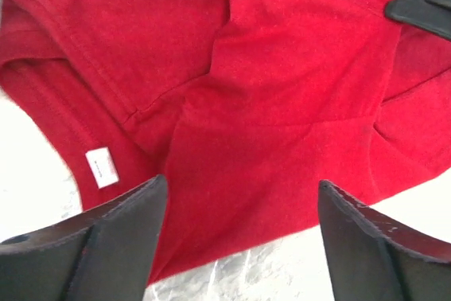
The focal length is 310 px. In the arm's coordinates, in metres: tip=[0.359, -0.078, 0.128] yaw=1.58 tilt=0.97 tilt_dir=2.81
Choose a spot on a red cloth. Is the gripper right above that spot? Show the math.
Red cloth: at (255, 85)
Spot straight below the gripper: (187, 172)
Error right in the image ~ 0.050 m
Error up in the image ~ 0.070 m
Image right, in the arm's axes = (cos(yaw), sin(yaw)) = (cos(1.58), sin(1.58)) = (-0.009, 1.000)
Image up, in the arm's axes = (-sin(yaw), cos(yaw)) = (-1.000, -0.009)
Move = error right * image right + error up * image up = 0.050 * (-0.009, 1.000) + 0.070 * (-1.000, -0.009) = (-0.070, 0.049) m
Goal = tip + move = (0.359, -0.078) + (-0.070, 0.049) = (0.289, -0.029) m
Length of the move = sqrt((-0.070)**2 + 0.049**2) = 0.085 m
Lined up (within 0.02 m)? 0.085 >= 0.02, so no
